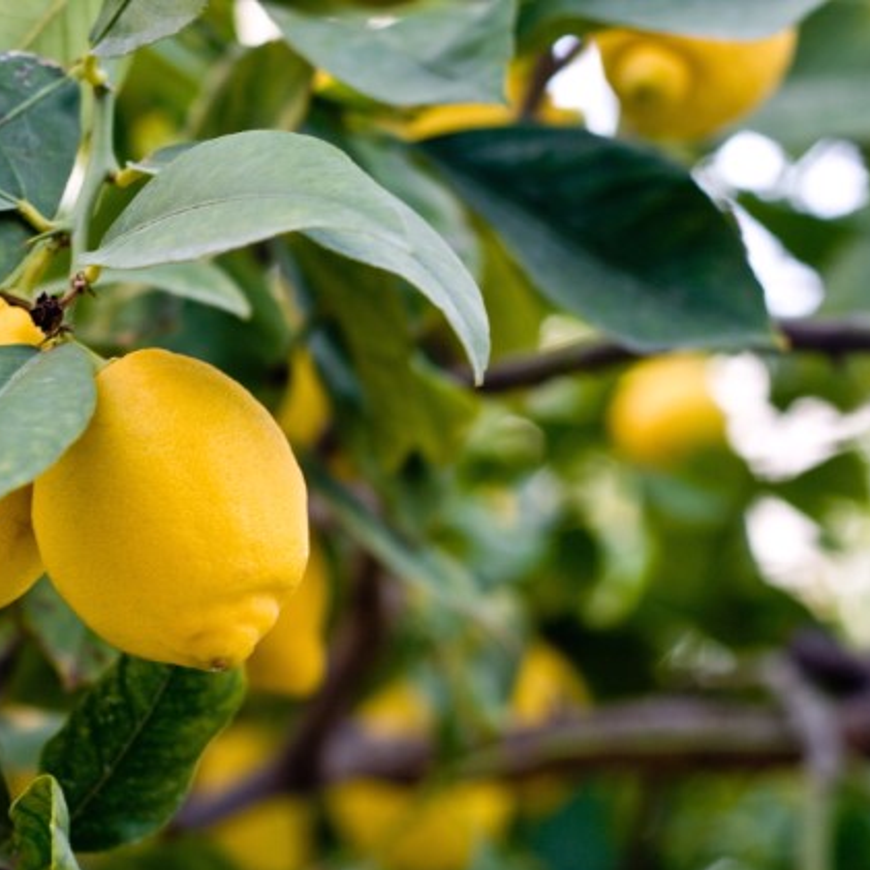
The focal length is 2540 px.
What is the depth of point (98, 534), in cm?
61.4
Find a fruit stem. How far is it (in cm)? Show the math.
Pixel: (94, 160)
Opposite edges: (79, 271), (94, 58)
Size in pixels = √((94 - 79)² + (271 - 58)²) = 214 px
True size ≈ 6.0 cm
Distance = focal length · true size / size in pixels = 2540 · 6.0 / 214 = 71.2 cm
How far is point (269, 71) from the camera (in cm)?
90.3
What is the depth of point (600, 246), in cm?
92.7
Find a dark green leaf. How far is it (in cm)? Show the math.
Pixel: (284, 205)
Opposite edges: (143, 189), (470, 275)
Size in pixels = √((470 - 143)² + (275 - 189)²) = 338 px
True size ≈ 8.1 cm
Distance = focal length · true size / size in pixels = 2540 · 8.1 / 338 = 60.9 cm
